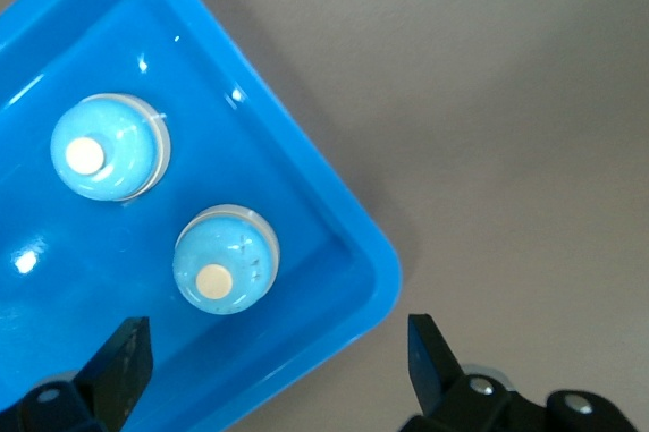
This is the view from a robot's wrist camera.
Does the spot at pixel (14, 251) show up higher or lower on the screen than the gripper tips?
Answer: higher
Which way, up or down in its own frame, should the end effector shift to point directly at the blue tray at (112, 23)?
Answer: up
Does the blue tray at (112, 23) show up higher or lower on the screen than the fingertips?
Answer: higher
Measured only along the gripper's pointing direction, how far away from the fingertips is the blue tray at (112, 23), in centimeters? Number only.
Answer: 11.4
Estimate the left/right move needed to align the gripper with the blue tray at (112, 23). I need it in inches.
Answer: left: 4.1
